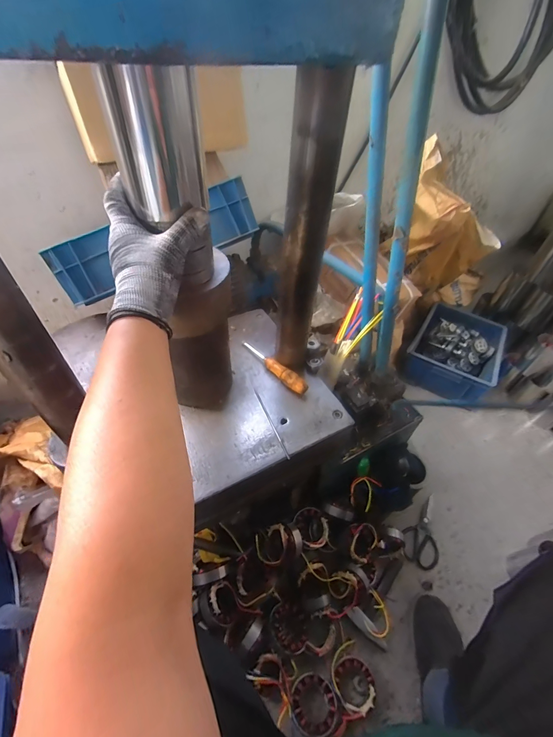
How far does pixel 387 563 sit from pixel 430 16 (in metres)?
0.990

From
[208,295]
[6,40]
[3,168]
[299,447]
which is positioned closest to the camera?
[6,40]

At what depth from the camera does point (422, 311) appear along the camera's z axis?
128.3 centimetres

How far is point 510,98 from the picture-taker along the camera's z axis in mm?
1156

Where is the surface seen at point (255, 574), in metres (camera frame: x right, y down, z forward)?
(-0.048, 0.460, 0.707)

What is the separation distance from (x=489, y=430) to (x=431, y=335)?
0.416m

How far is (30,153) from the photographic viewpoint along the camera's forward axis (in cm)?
69.0

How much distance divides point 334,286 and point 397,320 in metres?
0.268

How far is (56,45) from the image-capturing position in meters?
0.186

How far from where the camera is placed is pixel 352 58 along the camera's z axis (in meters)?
0.286

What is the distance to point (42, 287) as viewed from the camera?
0.869 meters

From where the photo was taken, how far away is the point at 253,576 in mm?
705

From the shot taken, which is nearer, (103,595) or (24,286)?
(103,595)

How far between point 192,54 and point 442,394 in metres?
1.156

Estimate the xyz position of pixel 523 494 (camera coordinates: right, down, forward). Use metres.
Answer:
(0.744, 0.381, 0.952)

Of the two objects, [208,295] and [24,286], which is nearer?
[208,295]

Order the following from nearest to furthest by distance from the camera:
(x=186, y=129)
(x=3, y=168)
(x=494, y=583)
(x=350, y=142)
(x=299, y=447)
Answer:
(x=186, y=129)
(x=299, y=447)
(x=3, y=168)
(x=494, y=583)
(x=350, y=142)

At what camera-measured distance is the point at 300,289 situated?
0.524 meters

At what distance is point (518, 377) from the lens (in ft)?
3.679

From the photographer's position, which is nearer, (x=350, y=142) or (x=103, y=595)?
(x=103, y=595)

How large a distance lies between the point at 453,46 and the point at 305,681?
5.314ft

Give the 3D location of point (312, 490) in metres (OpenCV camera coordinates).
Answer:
(0.088, 0.301, 0.780)

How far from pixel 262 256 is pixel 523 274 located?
39.40 inches
